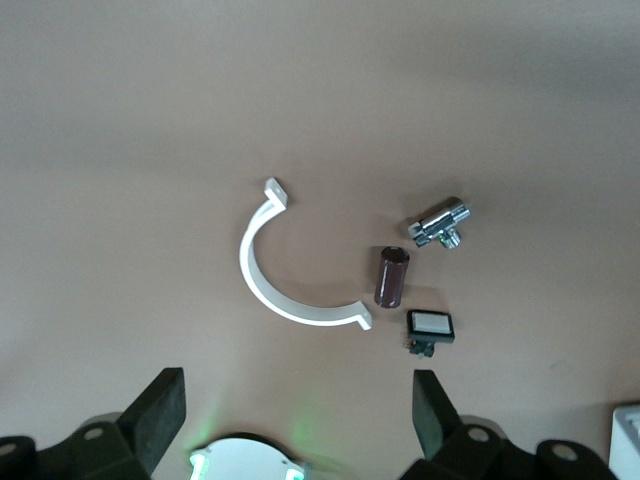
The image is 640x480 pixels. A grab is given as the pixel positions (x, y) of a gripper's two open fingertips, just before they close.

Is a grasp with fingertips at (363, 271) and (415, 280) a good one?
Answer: Yes

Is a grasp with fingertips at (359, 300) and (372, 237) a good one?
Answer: No

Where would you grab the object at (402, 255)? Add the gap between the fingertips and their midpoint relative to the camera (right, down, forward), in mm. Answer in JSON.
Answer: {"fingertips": [[367, 270], [413, 275]], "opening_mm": 49, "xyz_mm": [71, 31, 415]}

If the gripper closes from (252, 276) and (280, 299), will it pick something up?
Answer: No

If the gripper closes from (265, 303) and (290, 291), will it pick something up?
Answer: Yes

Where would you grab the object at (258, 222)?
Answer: [[239, 280], [281, 278]]

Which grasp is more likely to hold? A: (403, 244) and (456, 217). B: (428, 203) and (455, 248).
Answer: B

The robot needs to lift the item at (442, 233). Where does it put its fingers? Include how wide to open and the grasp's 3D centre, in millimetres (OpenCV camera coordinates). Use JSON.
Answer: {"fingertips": [[405, 207], [473, 239]], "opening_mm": 78, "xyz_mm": [115, -20, 380]}

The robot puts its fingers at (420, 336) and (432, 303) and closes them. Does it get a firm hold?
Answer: Yes

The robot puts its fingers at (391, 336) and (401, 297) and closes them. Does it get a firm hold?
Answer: No

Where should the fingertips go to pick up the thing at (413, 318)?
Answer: [[405, 338], [415, 298]]

